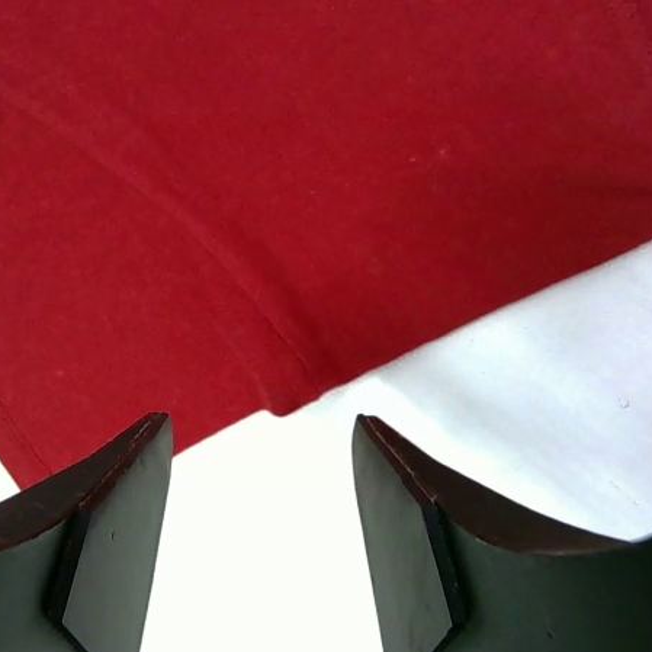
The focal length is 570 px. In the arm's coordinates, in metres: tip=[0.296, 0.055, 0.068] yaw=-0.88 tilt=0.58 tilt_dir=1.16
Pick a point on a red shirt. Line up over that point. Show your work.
Red shirt: at (201, 211)
Spot straight below the gripper: (313, 344)
Error right in the image ≈ -0.041 m
Error up in the image ≈ 0.047 m
Image right, in the arm's axes = (cos(yaw), sin(yaw)) = (cos(-0.88), sin(-0.88)) = (0.637, -0.771)
Image up, in the arm's axes = (-sin(yaw), cos(yaw)) = (0.771, 0.637)
Move = error right × image right + error up × image up = -0.041 × (0.637, -0.771) + 0.047 × (0.771, 0.637) = (0.010, 0.062) m
Goal = tip + move = (0.296, 0.055) + (0.010, 0.062) = (0.306, 0.117) m
Length of the move = √(0.010² + 0.062²) = 0.063 m
Lined up already (within 0.02 m)? 0.063 ≥ 0.02, so no
